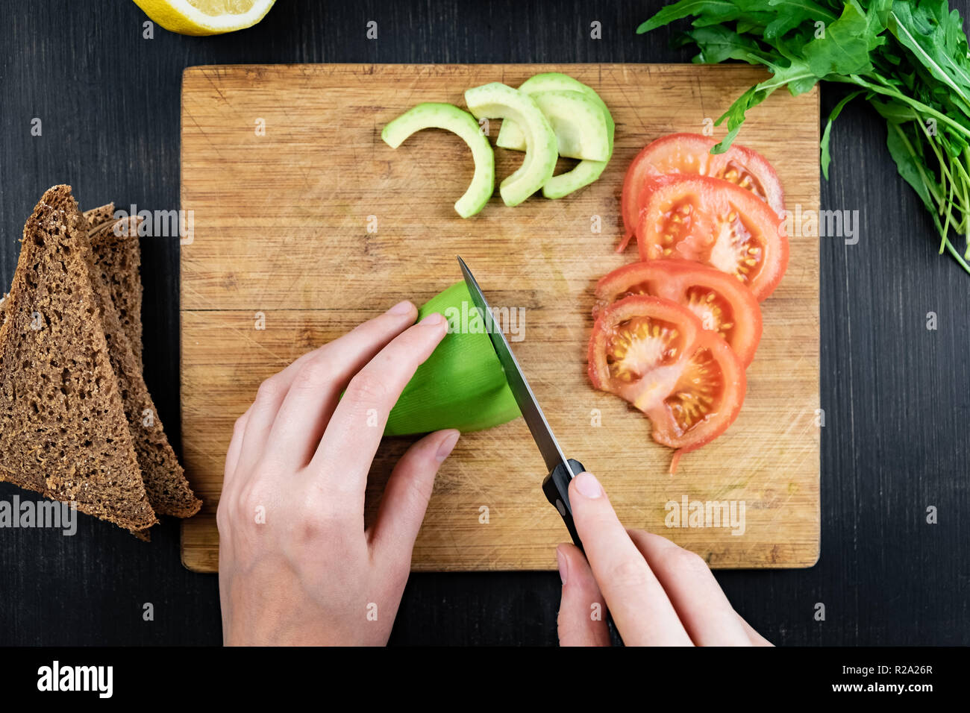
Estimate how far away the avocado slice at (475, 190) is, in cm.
33.0
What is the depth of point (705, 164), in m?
0.333
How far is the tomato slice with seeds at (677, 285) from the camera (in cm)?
32.4
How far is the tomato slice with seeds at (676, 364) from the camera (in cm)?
32.6
